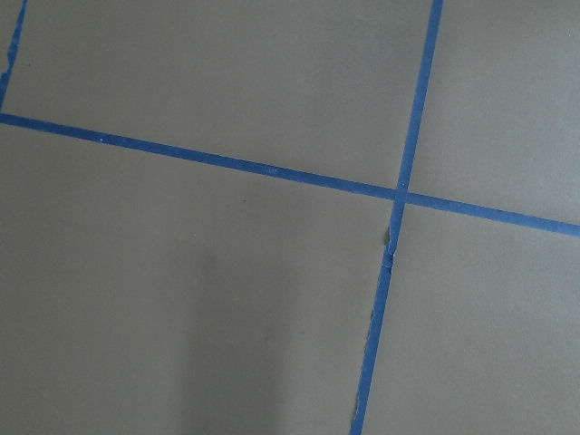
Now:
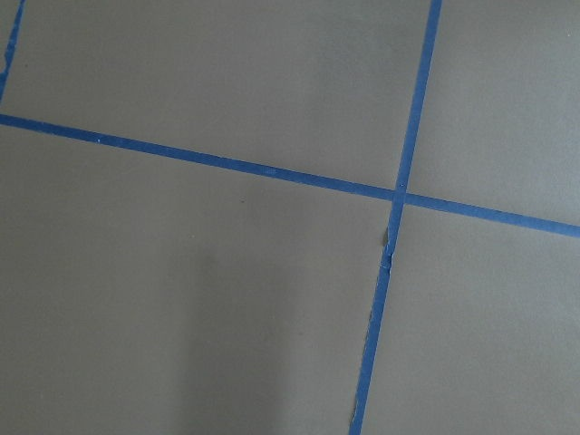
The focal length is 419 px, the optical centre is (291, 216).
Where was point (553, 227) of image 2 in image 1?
[554, 227]
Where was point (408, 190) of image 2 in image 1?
[409, 190]
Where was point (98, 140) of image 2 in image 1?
[100, 140]
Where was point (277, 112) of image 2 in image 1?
[279, 112]
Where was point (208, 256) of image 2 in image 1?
[210, 255]
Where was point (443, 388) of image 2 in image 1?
[444, 387]
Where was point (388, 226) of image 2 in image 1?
[389, 225]
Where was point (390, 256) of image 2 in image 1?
[391, 255]
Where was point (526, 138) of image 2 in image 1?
[527, 137]
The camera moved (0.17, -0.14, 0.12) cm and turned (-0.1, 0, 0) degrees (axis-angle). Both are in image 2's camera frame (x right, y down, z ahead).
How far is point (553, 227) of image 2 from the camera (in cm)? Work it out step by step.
Same point in image 1: (554, 227)
Lens distortion: small
With the camera's turn undone = (554, 227) rotated by (0.1, 0, 0) degrees = (554, 226)
Disparity in x = 554 - 553 = 1 px, too small to triangulate
Depth by eye: about 37.2 cm
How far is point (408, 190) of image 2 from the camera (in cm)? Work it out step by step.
Same point in image 1: (409, 190)
Lens distortion: small
With the camera's turn undone = (409, 190) rotated by (0.1, 0, 0) degrees = (409, 189)
Disparity in x = 409 - 408 = 1 px, too small to triangulate
Depth by eye: about 38.1 cm
